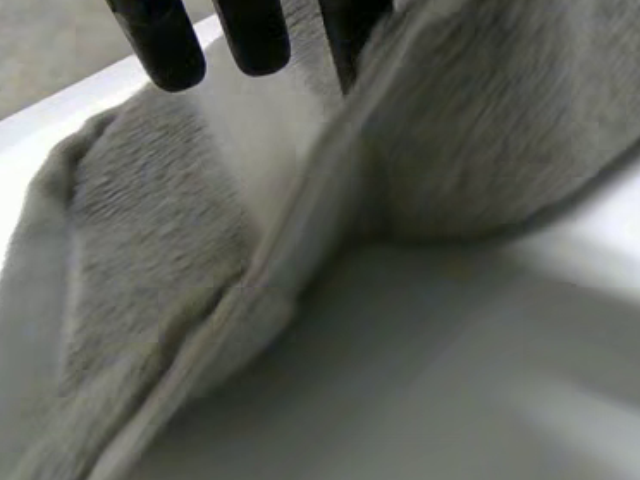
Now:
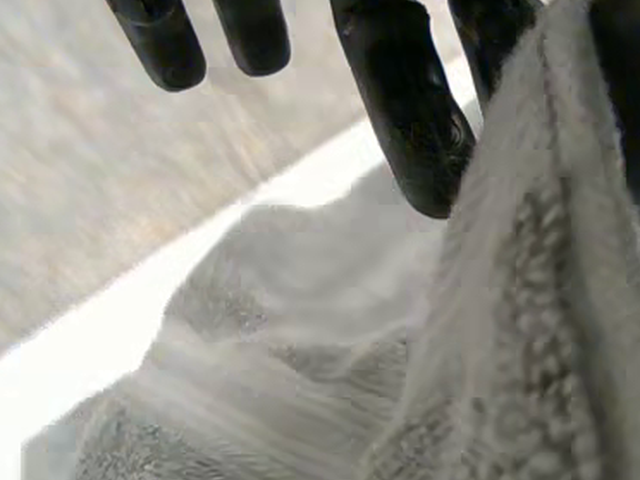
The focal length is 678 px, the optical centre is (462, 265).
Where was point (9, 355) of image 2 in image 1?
out of view
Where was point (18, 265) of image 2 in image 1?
out of view
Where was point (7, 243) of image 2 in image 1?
out of view
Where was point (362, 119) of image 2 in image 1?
out of view
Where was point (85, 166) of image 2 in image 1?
out of view
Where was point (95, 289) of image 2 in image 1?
out of view
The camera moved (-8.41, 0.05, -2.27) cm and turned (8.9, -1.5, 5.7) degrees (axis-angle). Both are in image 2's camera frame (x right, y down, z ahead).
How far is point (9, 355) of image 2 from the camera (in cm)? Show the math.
In image 1: out of view, so can't triangulate
Estimated depth ≈ 55.3 cm
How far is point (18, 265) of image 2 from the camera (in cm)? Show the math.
In image 1: out of view, so can't triangulate
Estimated depth ≈ 56.1 cm
